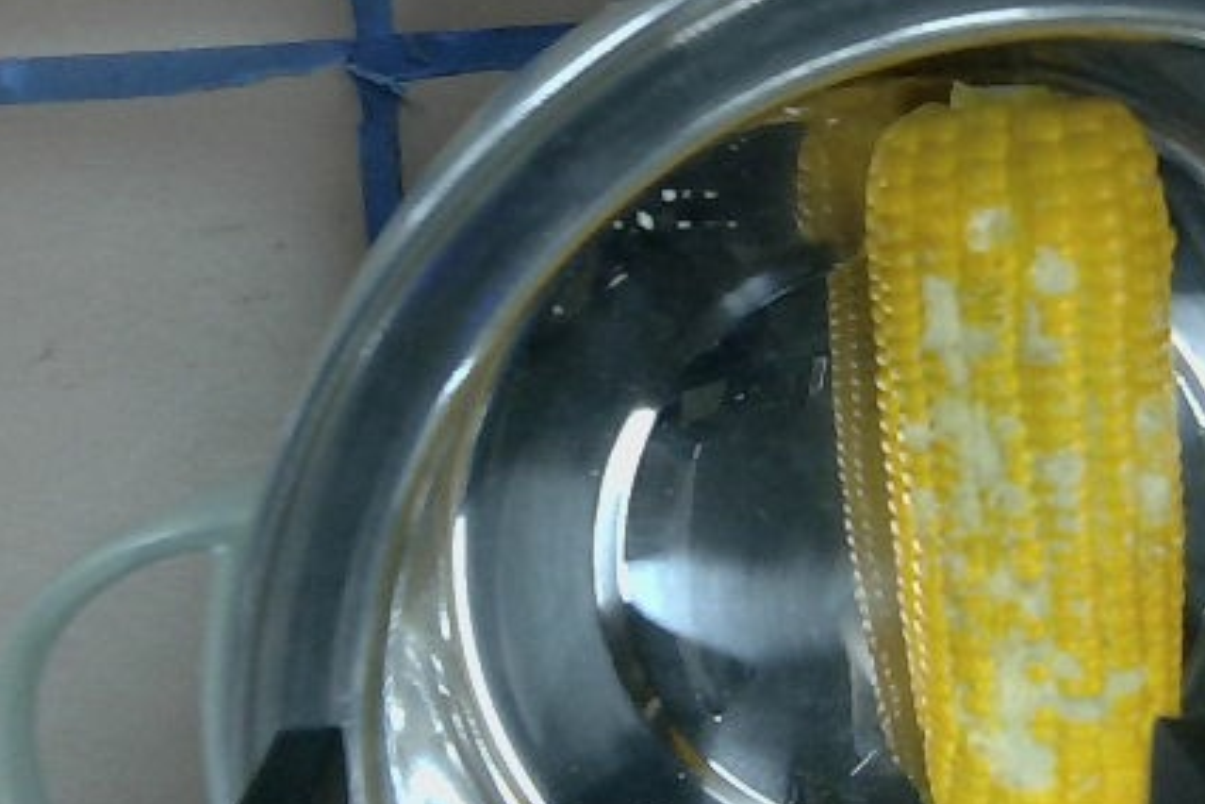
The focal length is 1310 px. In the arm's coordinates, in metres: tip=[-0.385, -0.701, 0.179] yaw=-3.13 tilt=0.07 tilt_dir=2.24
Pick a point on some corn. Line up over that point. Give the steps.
Corn: at (1019, 242)
Going straight down, the gripper lands at: (668, 460)
Error right in the picture ≈ 0.055 m
Error up in the picture ≈ 0.054 m
Picture right, in the arm's axes = (cos(yaw), sin(yaw)) = (cos(-3.13), sin(-3.13)) = (-1.000, -0.012)
Picture up, in the arm's axes = (-sin(yaw), cos(yaw)) = (0.012, -1.000)
Move = error right * picture right + error up * picture up = 0.055 * (-1.000, -0.012) + 0.054 * (0.012, -1.000) = (-0.054, -0.055) m
New position = tip + move = (-0.385, -0.701) + (-0.054, -0.055) = (-0.439, -0.756) m
Distance to move = sqrt((-0.054)^2 + (-0.055)^2) = 0.077 m
Already lined up (within 0.02 m)? 0.077 >= 0.02, so no
